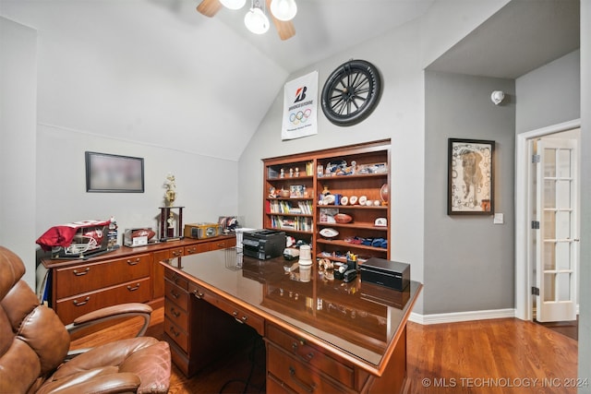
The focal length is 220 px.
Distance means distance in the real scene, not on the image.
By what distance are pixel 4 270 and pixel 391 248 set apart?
293 centimetres

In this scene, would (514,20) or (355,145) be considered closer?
(514,20)

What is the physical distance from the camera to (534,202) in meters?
2.43

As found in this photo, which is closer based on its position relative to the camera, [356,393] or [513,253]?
[356,393]

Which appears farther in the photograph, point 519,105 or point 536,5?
point 519,105

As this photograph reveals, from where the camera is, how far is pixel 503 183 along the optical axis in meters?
2.49

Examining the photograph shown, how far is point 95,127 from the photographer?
2586 millimetres

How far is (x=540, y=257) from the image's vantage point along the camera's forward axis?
2.40 m

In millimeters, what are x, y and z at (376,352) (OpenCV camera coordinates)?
(286, 553, 778)

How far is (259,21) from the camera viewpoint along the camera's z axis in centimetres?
170

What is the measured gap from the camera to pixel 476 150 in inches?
95.3

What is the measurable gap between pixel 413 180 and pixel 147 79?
325 centimetres

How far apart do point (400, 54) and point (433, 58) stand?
0.43 m

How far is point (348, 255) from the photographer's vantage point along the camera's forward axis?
2.10 meters

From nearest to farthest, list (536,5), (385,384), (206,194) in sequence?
(385,384) → (536,5) → (206,194)

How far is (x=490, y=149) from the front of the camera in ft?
8.02

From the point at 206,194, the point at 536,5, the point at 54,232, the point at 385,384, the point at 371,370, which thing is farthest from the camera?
the point at 206,194

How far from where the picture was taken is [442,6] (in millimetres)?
2064

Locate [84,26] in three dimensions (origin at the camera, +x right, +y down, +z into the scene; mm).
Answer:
(-1902, -1540, 1979)

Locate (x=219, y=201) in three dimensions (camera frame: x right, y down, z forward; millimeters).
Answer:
(-1409, 85, 4062)

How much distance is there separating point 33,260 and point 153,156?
175 centimetres

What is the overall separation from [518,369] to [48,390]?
2.94m

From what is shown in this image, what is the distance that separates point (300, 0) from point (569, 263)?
4.06 meters
